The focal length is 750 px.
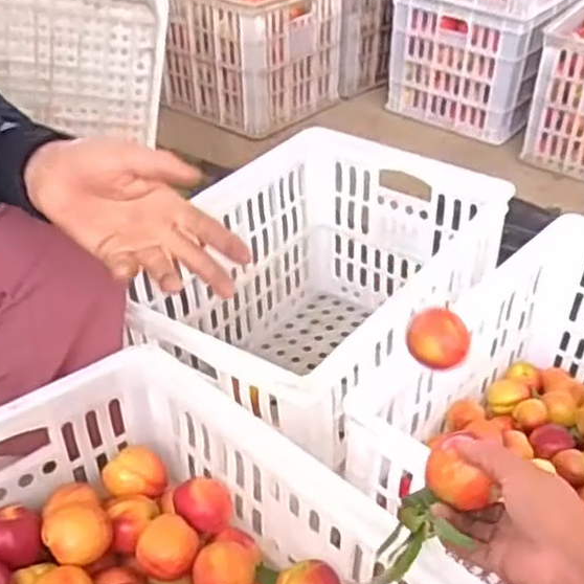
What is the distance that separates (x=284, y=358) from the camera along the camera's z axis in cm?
117.4

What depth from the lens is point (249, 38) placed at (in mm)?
1638

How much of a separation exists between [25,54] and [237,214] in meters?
0.361

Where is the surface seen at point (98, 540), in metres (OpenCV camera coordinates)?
(-0.178, 0.231, 0.690)

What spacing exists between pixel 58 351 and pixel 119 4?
0.551 m

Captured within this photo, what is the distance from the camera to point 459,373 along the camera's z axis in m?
0.898

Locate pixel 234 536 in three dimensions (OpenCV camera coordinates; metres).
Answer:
(-0.058, 0.248, 0.744)

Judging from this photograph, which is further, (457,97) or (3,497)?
(457,97)

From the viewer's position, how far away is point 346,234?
1226mm

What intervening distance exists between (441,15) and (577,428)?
108.7 cm

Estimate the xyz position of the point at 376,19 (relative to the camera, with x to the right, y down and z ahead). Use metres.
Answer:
(0.209, -0.652, 1.884)

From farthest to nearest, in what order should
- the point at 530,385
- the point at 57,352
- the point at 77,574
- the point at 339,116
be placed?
the point at 339,116 → the point at 530,385 → the point at 57,352 → the point at 77,574

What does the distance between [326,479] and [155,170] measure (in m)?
0.284

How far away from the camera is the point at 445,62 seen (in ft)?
5.723

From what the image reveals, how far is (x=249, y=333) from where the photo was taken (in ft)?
3.867

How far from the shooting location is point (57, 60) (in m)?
1.127

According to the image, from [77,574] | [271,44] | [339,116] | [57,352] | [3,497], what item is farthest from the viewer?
[339,116]

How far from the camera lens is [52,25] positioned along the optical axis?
3.603 ft

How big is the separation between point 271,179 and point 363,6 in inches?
36.23

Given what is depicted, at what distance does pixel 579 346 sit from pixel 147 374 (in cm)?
62.0

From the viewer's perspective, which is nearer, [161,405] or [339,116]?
[161,405]

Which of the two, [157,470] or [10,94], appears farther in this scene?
[10,94]

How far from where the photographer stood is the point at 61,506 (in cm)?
71.7
